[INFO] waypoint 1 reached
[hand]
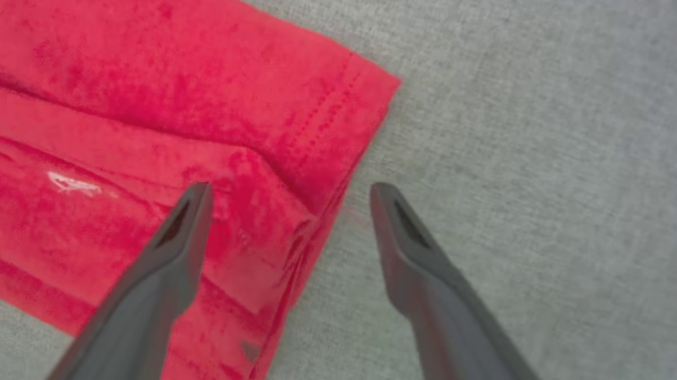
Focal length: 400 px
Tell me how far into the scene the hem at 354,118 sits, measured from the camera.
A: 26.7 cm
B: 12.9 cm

B: 12.9 cm

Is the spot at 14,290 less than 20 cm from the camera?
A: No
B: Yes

B: Yes

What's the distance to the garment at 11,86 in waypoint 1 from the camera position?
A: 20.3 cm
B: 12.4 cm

B: 12.4 cm

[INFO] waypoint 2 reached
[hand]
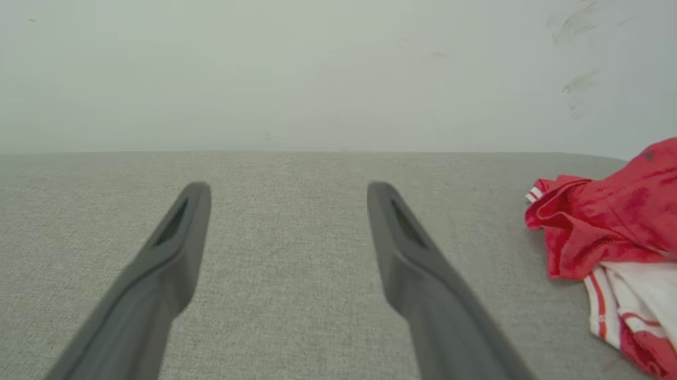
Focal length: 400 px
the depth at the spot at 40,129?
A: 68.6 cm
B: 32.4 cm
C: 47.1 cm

A: 68.6 cm

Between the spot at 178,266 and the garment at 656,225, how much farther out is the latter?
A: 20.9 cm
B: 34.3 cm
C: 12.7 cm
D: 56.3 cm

A: 20.9 cm

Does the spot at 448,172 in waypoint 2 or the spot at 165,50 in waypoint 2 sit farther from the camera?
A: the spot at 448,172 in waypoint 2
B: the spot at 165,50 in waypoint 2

B: the spot at 165,50 in waypoint 2

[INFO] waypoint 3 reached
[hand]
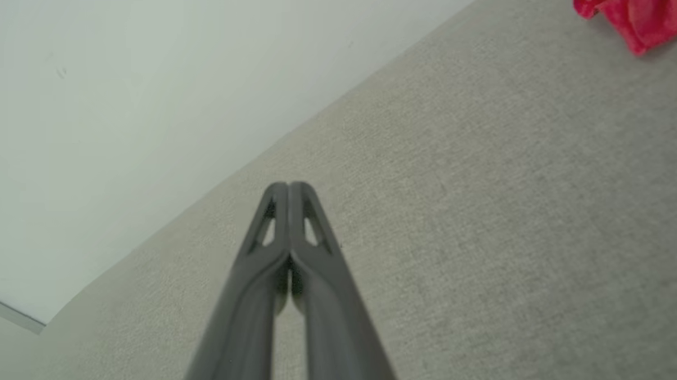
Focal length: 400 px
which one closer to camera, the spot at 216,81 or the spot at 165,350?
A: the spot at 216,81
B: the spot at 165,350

B: the spot at 165,350

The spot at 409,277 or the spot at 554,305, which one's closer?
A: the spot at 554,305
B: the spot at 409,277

A: the spot at 554,305

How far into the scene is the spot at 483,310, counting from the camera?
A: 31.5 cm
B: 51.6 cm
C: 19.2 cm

C: 19.2 cm

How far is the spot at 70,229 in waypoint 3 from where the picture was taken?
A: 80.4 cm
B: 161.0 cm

A: 80.4 cm

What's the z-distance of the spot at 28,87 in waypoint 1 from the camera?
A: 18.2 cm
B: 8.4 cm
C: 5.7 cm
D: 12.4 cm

D: 12.4 cm

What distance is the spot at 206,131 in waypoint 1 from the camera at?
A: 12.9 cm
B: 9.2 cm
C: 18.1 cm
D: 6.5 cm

A: 12.9 cm

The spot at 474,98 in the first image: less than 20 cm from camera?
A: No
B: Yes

B: Yes

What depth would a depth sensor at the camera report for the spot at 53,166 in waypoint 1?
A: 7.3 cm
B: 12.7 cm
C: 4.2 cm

B: 12.7 cm

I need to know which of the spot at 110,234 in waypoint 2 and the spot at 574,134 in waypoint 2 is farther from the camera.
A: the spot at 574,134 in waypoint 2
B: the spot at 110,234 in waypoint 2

A: the spot at 574,134 in waypoint 2

